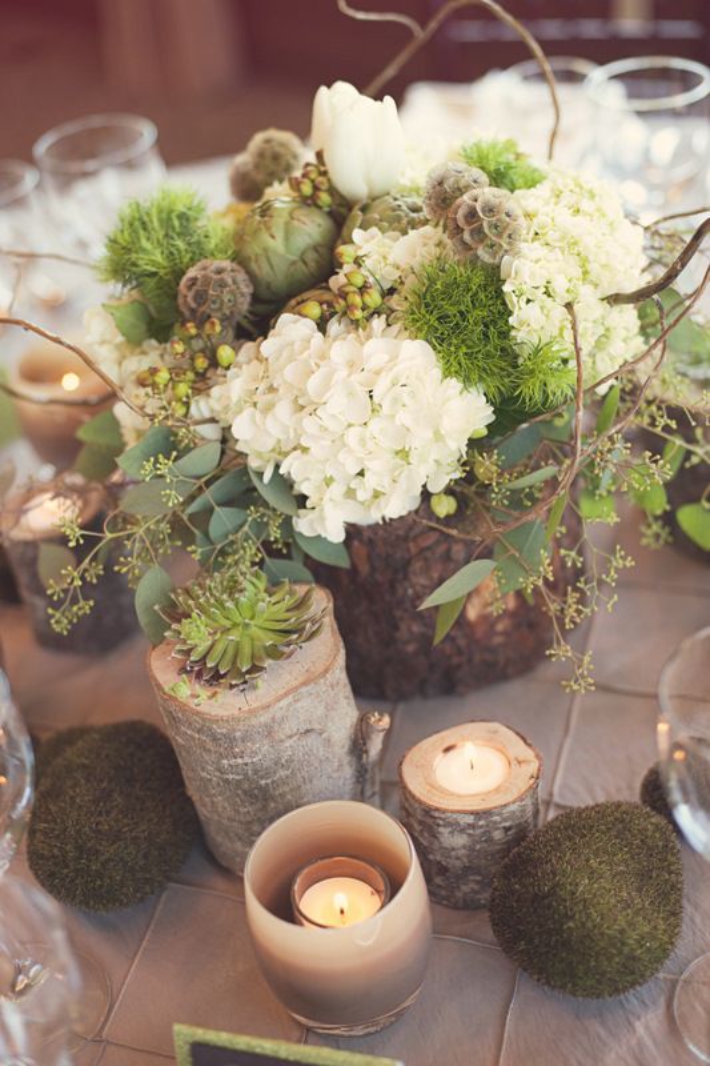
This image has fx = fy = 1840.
The estimated depth of the white hydrangea bloom at pixel [349, 419] from the camera is 995 mm.
The distance between the lens and the birch bark vase at pixel [272, 741] is 1016 mm.
The estimated depth of the wine glass at pixel [652, 125] from the camera is 1356 mm.
The camera is separated from the green moss sphere at pixel [592, 900] by 963 mm.
The surface at [508, 770] is at a depth of 1025 mm.
Measured from the camera, the surface at [353, 271] is 1014 mm away.
The camera is separated from the wood tea light holder at pixel [468, 806] by 1006 mm.
